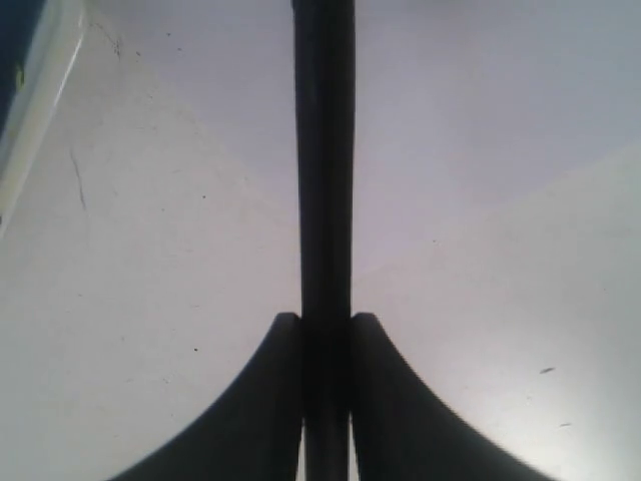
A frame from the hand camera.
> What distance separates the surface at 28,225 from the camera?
Maybe 20.5 centimeters.
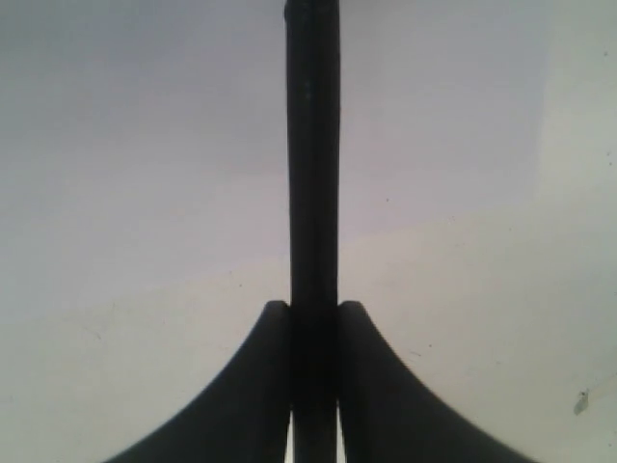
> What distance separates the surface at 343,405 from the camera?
Maybe 10.2 centimeters.
